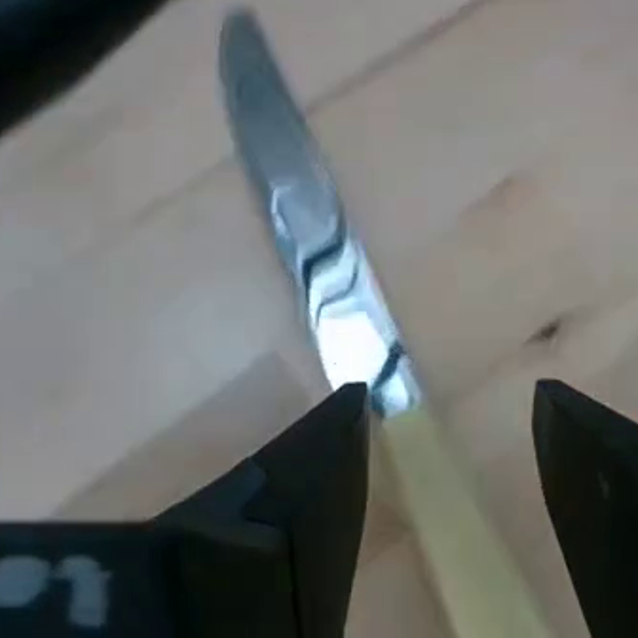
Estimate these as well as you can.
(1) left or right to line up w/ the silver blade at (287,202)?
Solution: left
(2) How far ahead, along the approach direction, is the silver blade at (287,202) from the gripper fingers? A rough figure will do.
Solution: 5 cm
